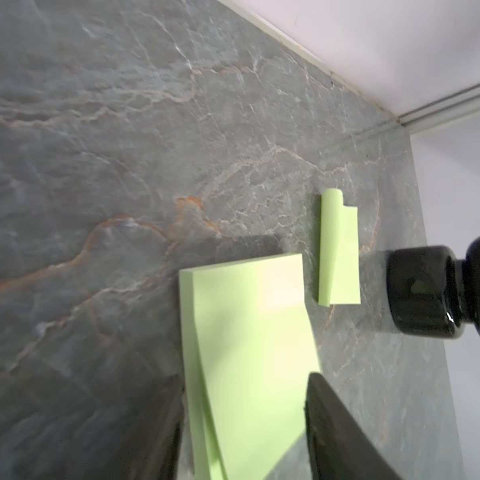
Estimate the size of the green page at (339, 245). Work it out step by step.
Actual span ≈ 7.2 cm
Opposite edges: (339, 190), (339, 303)
Span in pixels = 303 - 190 = 113 px
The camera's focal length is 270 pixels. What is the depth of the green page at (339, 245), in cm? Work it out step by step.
Distance from the camera = focal length × actual span / span in pixels = 270 × 7.2 / 113 = 17.2 cm
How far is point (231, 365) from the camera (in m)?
0.10
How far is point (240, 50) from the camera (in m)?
0.15
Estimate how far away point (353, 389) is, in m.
0.20
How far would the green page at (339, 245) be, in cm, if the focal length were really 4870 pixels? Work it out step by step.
Distance from the camera = focal length × actual span / span in pixels = 4870 × 7.2 / 113 = 310.3 cm
